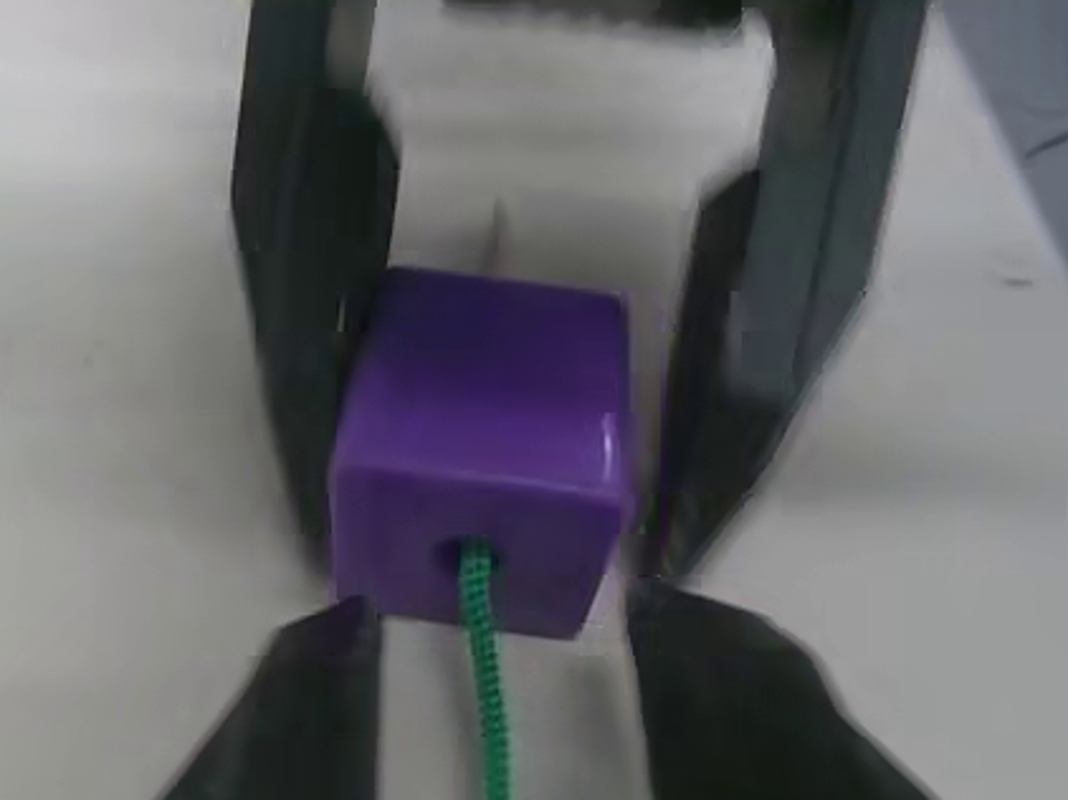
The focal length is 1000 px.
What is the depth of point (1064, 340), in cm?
14.5
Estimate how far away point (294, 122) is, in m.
0.099
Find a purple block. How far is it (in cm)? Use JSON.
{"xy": [487, 482], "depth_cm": 9.4}
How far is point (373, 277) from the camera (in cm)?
10.6
